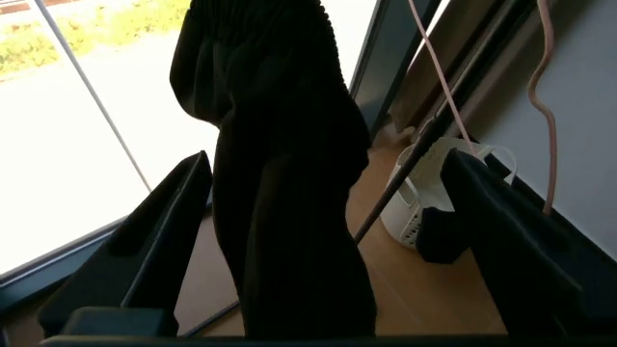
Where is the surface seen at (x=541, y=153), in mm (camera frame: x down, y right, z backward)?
(-99, 1065, -1405)

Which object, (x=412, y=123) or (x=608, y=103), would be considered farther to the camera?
(x=412, y=123)

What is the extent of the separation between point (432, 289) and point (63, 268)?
54.13 inches

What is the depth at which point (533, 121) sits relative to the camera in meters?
1.37

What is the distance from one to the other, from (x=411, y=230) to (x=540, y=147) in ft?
2.47

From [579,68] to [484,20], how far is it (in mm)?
428

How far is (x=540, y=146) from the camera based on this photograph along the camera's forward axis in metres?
1.40

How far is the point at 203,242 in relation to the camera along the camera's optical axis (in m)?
1.22

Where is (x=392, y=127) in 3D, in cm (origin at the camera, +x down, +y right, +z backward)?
(-25.6, 46.6, -168.4)

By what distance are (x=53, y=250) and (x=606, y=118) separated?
2075 millimetres

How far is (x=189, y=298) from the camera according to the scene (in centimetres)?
111.4

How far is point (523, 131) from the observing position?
1.43 m

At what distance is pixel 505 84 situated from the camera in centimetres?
132.8

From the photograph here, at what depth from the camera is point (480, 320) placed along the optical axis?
1.22 metres

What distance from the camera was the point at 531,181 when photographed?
149.7cm

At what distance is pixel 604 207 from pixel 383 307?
101.6 cm

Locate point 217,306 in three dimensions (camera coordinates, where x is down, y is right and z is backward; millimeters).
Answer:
(468, -315, -1112)

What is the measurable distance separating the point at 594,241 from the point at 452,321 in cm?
76.5

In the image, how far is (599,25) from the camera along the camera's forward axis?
107.7cm

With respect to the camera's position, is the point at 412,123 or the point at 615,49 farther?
the point at 412,123
